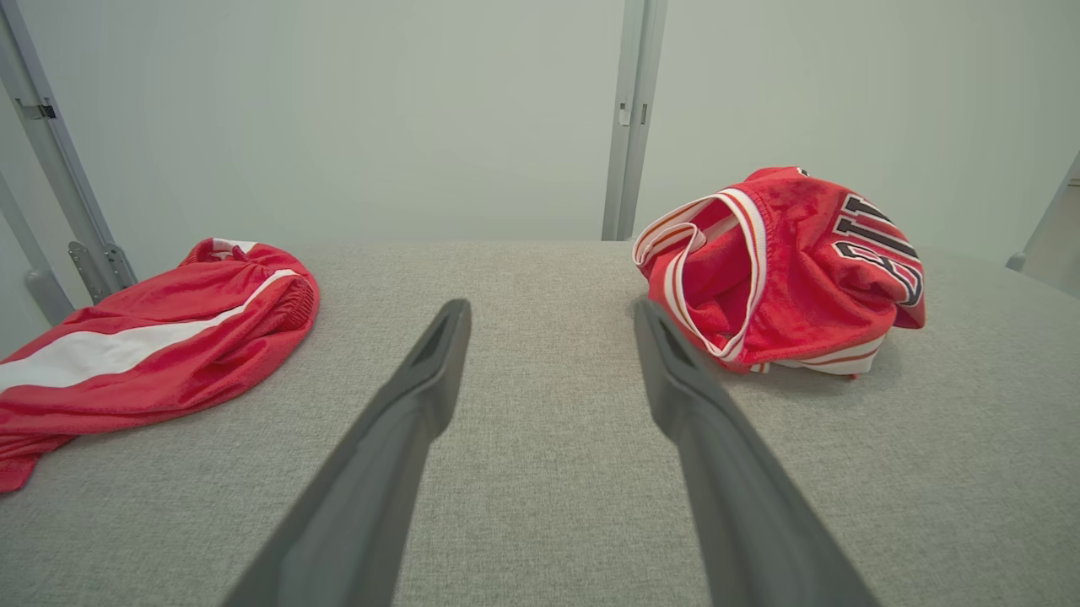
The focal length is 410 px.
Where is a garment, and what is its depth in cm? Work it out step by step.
Pixel: (781, 268)
Opposite edges: (716, 193), (863, 371)
Apparent span = √((863 − 716)² + (371 − 193)²) = 231 px
True span ≈ 15.0 cm
Depth = focal length × true span / apparent span = 410 × 15.0 / 231 = 26.6 cm
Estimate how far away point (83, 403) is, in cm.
23.5
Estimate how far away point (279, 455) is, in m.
0.23
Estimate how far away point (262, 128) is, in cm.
70.6
